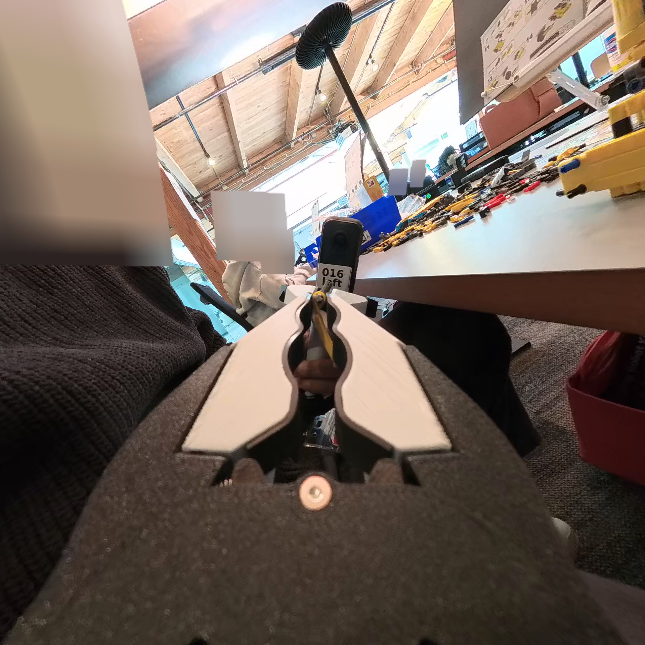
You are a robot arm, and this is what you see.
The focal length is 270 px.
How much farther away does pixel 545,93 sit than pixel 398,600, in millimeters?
1866
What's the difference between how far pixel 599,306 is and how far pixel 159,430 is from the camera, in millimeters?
51
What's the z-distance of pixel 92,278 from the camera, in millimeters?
205
